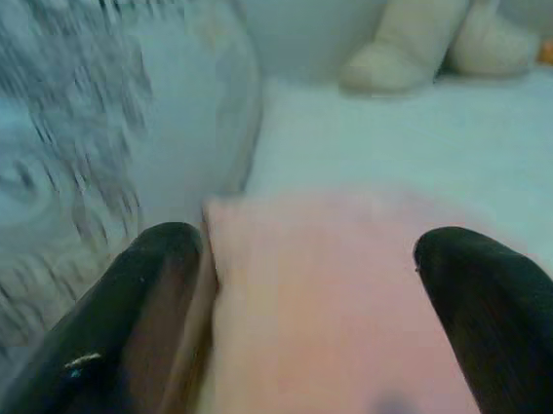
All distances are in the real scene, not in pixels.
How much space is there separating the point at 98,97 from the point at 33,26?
0.055m

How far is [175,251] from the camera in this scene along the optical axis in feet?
0.286

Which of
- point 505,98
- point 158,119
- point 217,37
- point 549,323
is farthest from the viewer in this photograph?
point 505,98

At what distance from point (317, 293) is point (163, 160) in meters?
0.178

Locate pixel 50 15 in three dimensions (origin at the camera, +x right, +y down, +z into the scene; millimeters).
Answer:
(-155, -131, 274)

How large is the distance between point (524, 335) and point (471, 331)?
0.056 ft

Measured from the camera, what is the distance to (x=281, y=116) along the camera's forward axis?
900mm

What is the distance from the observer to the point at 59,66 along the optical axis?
0.855ft

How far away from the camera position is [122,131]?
0.962ft

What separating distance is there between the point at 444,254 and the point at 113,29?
345 mm

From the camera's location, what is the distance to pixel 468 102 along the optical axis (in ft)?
2.746

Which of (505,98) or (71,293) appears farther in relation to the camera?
(505,98)

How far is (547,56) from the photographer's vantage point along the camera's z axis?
1018 millimetres

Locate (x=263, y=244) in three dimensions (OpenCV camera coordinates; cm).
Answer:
(-0.9, 2.7, 29.2)

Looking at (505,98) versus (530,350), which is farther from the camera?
(505,98)

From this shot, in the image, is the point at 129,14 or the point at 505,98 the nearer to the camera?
the point at 129,14

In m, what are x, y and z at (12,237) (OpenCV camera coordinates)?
(-0.124, 0.014, 0.189)

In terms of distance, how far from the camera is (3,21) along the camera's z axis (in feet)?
0.773

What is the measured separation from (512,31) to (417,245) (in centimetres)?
106.3

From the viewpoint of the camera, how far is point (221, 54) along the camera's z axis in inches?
24.88

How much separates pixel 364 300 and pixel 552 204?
16.94 inches

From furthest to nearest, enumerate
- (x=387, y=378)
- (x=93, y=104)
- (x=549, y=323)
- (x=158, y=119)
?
(x=158, y=119), (x=93, y=104), (x=387, y=378), (x=549, y=323)

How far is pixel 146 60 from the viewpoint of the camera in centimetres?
37.0
